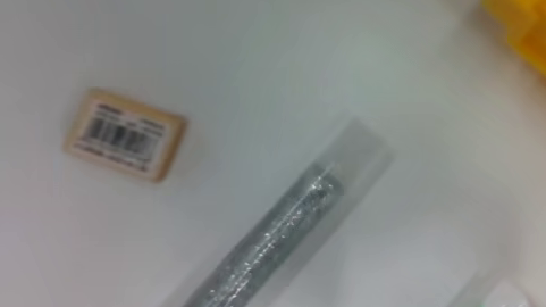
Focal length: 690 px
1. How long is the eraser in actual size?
roughly 1.4 inches
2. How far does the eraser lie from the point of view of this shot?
roughly 9.1 inches
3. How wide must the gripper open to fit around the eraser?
roughly 0.9 inches
